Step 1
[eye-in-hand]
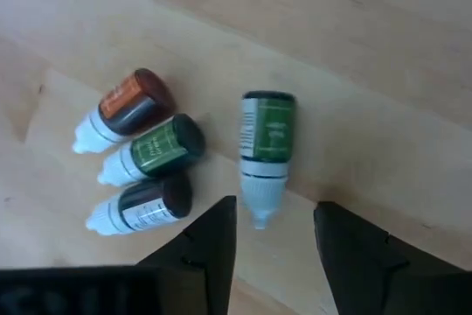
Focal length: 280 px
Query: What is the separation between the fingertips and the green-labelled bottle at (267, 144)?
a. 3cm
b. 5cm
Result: a.
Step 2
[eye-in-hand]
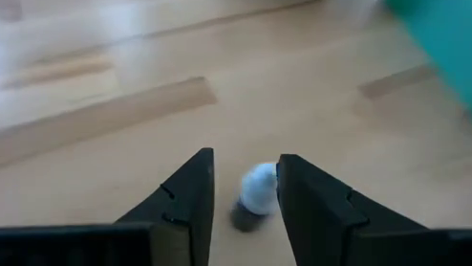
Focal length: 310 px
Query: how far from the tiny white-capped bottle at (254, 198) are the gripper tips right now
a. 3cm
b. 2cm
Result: a.
